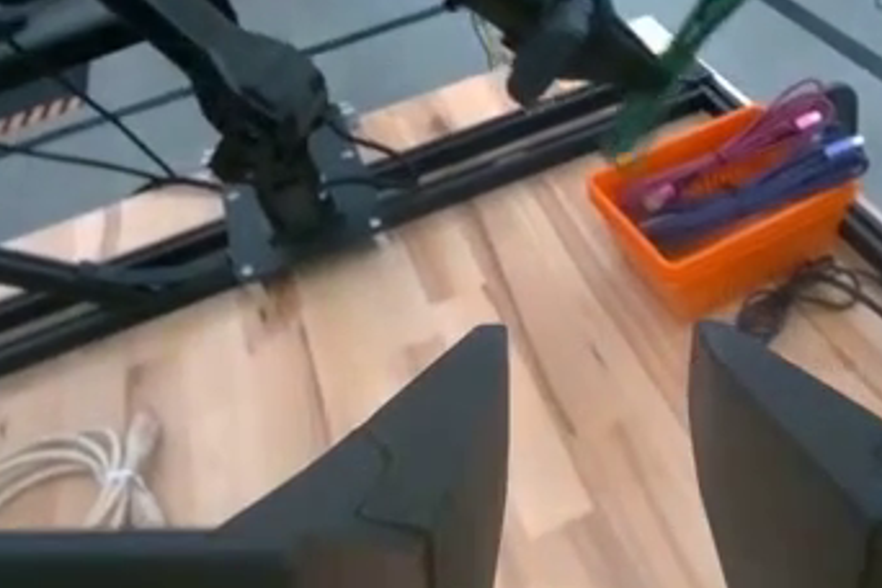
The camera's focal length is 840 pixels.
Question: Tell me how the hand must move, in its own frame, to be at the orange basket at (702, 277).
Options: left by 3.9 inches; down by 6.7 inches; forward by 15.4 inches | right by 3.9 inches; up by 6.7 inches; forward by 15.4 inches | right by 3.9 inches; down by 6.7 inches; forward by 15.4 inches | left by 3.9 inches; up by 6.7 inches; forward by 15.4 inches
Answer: right by 3.9 inches; down by 6.7 inches; forward by 15.4 inches

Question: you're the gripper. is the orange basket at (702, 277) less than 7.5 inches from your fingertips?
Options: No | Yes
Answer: No

